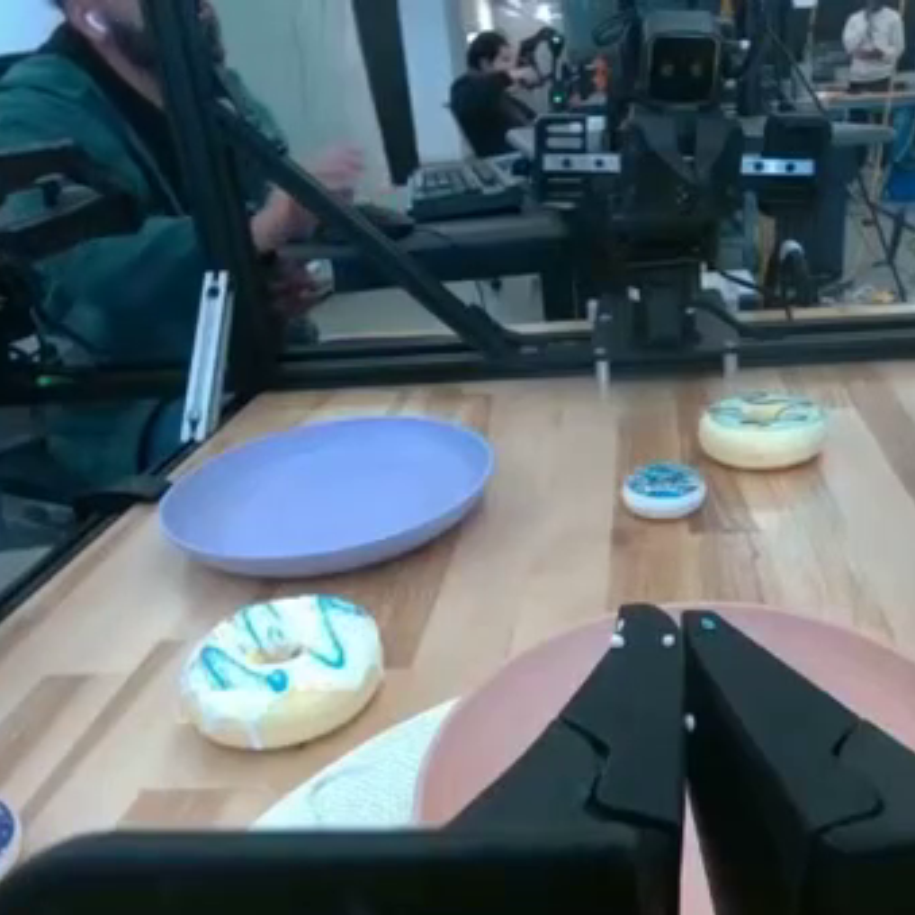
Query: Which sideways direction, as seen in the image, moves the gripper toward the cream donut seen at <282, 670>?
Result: Left.
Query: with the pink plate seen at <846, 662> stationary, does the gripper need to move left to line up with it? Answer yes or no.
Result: No.
